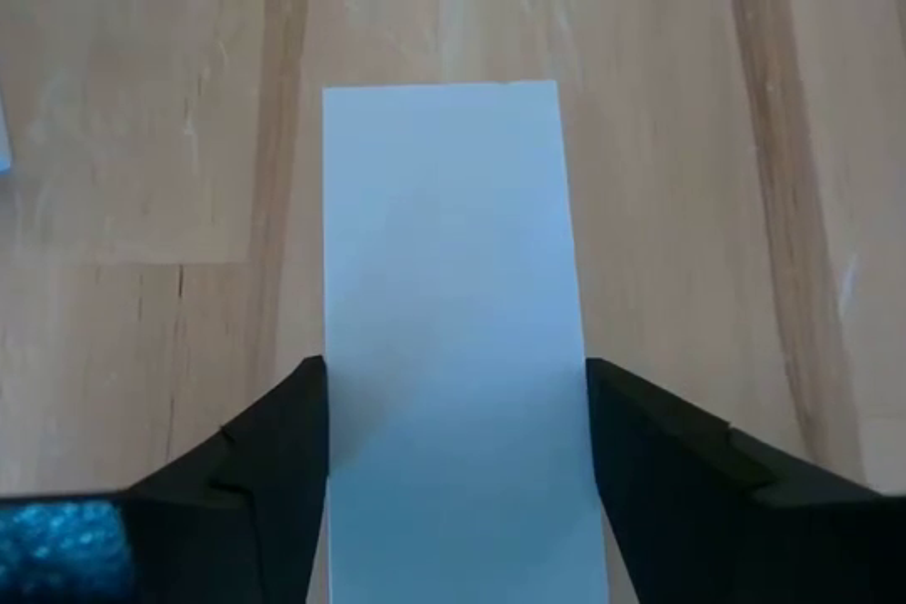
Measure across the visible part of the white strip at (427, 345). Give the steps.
Physical size ≈ 4.6 cm
Opposite edges: (325, 349), (580, 341)
Size in the image = √((580 − 325)² + (349 − 341)²) = 255 px
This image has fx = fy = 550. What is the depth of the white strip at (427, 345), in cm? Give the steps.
Depth = focal length × physical size ÷ size in the image = 550 × 4.6 ÷ 255 = 9.9 cm
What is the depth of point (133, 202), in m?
0.120
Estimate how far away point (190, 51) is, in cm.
13.0
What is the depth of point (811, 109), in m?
0.123
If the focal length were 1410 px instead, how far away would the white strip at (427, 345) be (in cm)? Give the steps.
Depth = focal length × physical size ÷ size in the image = 1410 × 4.6 ÷ 255 = 25.4 cm
